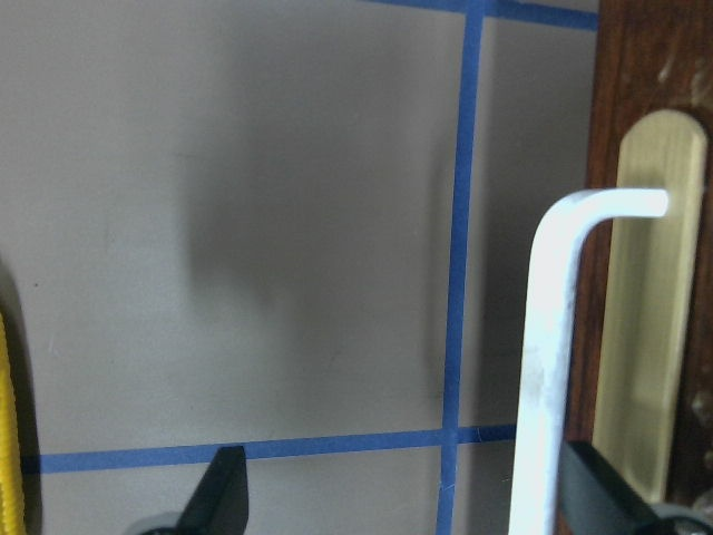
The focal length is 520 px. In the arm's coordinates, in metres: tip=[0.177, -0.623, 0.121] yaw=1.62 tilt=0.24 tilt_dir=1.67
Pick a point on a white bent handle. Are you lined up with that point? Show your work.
White bent handle: at (568, 222)
Spot straight below the gripper: (330, 353)
Gap right in the image ≈ 0.039 m
Gap up in the image ≈ 0.071 m
Image right, in the arm's axes = (cos(yaw), sin(yaw)) = (cos(1.62), sin(1.62)) = (-0.049, 0.999)
Image up, in the arm's axes = (-sin(yaw), cos(yaw)) = (-0.999, -0.049)
Move = gap right · image right + gap up · image up = 0.039 · (-0.049, 0.999) + 0.071 · (-0.999, -0.049) = (-0.073, 0.035) m
Target = tip + move = (0.177, -0.623) + (-0.073, 0.035) = (0.104, -0.588) m
Distance to move = √((-0.073)² + 0.035²) = 0.081 m
Lined up (within 0.02 m)? 0.081 ≥ 0.02, so no
